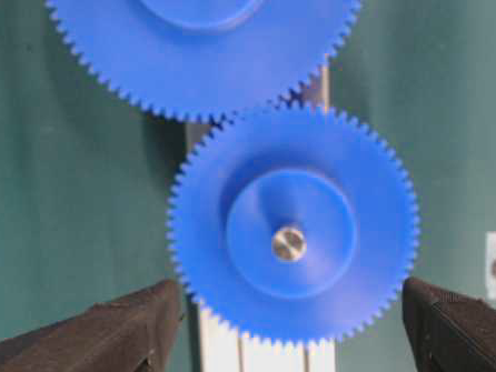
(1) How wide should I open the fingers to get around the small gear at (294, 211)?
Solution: Around 9.7 cm.
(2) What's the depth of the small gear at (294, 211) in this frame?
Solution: Around 26.4 cm.
